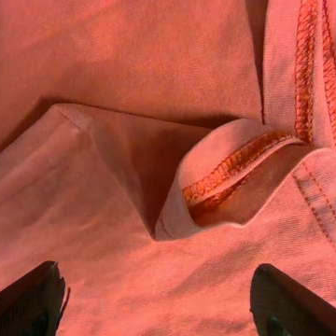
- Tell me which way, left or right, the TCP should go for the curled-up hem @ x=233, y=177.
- right
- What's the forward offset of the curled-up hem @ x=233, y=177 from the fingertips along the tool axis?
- approximately 3.3 cm
